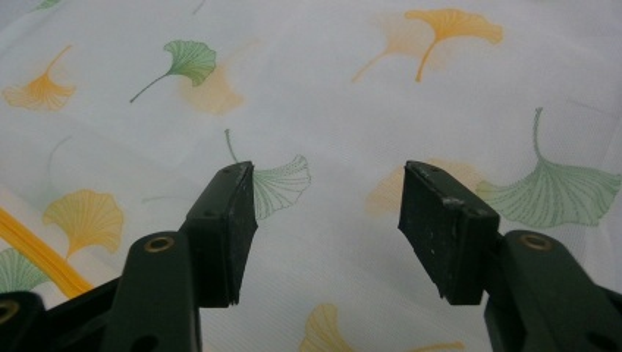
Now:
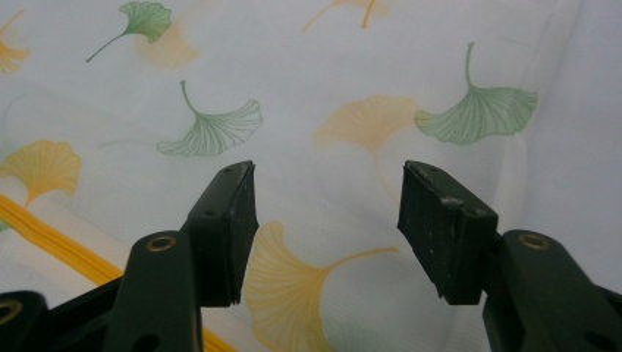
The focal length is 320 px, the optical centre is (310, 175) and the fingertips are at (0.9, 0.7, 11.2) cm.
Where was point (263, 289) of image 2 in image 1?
out of view
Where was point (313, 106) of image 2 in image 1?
[365, 167]
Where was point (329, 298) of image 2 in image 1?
out of view
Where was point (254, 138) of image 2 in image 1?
[303, 201]
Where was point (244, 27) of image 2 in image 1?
[291, 73]
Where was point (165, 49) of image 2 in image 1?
[209, 93]
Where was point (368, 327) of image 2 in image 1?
out of view
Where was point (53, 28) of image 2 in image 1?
[99, 65]
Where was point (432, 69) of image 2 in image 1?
[495, 134]
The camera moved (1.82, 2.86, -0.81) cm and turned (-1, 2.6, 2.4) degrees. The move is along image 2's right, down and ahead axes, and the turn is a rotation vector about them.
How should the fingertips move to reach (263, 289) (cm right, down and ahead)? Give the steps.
Match in image 1: out of view, so can't triangulate
Depth ≈ 13.0 cm
Right of the camera = (x - centre x) × depth / focal length = (263 - 310) × 13.0 / 320 = -1.9 cm
Down from the camera = (y - centre y) × depth / focal length = (289 - 175) × 13.0 / 320 = 4.6 cm
Offset = (right, down, depth) - fingertips = (-1.9, 4.6, 13.0) - (0.9, 0.7, 11.2) = (-2.8, 3.9, 1.8) cm
Between the fingers? no
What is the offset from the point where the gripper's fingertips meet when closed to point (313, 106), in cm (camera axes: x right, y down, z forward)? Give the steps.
Match in image 1: (365, 167)
Lens distortion: small
With the camera's turn undone = (365, 167) rotated by (1, -2.6, -2.4) degrees = (350, 160)
Shift in y = 160 - 106 = 54 px
Pixels from centre = 160 - 175 = -15 px
Depth = (focal length × move down - pixels from centre × move ahead) / shift = (320 × 2.86 - (-15) × (-0.81)) / 54 = (915.2 - 12.15) / 54 = 903.05 / 54 = 16.7 cm
Right of the camera = (x - centre x) × depth / focal length = (313 - 310) × 16.7 / 320 = 0.2 cm
Down from the camera = (y - centre y) × depth / focal length = (106 - 175) × 16.7 / 320 = -3.6 cm
Offset = (right, down, depth) - fingertips = (0.2, -3.6, 16.7) - (0.9, 0.7, 11.2) = (-0.7, -4.3, 5.5) cm
Between the fingers? no
